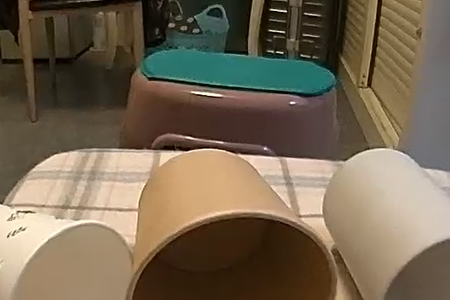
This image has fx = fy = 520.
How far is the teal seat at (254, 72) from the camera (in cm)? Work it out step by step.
Physical span ≈ 31.2 cm
Edges: (143, 62), (335, 81)
Span in the image = √((335 − 143)² + (81 − 62)²) = 193 px
Depth = focal length × physical span / span in the image = 520 × 31.2 / 193 = 84.1 cm
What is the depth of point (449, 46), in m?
1.069
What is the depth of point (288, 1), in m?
2.132
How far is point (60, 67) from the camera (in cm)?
244.1
